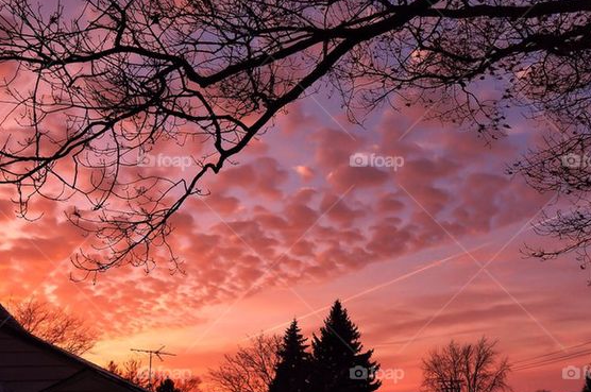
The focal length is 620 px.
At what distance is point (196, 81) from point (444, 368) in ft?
173

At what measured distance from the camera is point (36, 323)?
42.4 m

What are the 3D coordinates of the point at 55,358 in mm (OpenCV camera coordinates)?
(-4549, 3106, 12418)

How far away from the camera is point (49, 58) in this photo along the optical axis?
4382 millimetres

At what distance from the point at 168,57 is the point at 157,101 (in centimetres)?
33

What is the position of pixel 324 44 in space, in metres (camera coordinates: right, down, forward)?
(0.24, -1.22, 4.92)

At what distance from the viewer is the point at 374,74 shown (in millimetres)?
5680

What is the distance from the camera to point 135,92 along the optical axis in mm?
4578

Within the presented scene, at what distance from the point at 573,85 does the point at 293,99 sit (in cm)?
311

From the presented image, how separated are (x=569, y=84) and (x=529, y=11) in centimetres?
175

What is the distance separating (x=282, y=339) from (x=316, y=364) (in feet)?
15.9

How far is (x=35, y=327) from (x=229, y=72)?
42.0m

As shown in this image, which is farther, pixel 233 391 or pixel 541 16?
pixel 233 391

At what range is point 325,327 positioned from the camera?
52452 millimetres

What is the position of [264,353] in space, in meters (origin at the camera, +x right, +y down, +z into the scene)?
(-2.51, 13.17, 52.61)

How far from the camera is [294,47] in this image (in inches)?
187

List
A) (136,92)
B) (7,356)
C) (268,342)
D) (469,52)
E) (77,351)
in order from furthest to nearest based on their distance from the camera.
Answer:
(268,342) → (77,351) → (7,356) → (469,52) → (136,92)

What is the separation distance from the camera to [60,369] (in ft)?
40.4

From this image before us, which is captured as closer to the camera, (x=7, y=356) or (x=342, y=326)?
(x=7, y=356)

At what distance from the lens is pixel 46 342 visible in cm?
1313

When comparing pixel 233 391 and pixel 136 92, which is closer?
pixel 136 92

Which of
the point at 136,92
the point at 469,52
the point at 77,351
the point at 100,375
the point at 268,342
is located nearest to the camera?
the point at 136,92

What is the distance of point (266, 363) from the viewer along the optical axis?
52.4m
